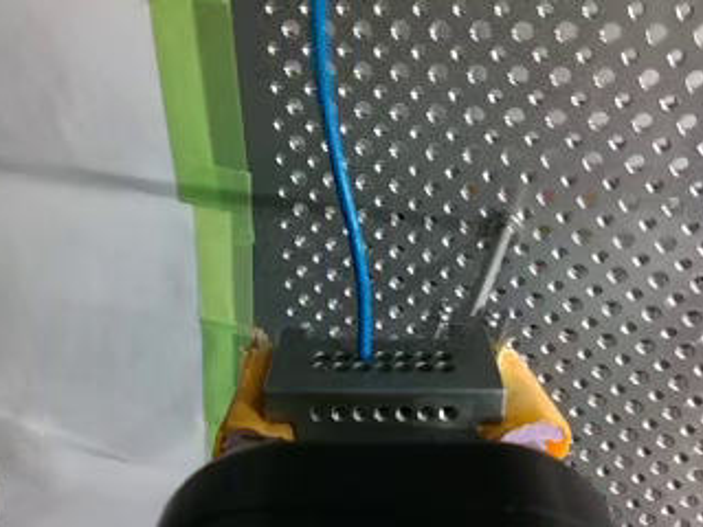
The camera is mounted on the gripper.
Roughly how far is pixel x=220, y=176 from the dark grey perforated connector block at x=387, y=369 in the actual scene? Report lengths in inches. 11.8
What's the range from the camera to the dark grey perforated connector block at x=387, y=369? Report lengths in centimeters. 12.5
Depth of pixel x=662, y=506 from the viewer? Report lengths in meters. 0.392
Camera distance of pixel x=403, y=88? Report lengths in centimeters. 34.6
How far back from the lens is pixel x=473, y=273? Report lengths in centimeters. 37.3
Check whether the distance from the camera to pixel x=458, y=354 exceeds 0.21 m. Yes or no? No
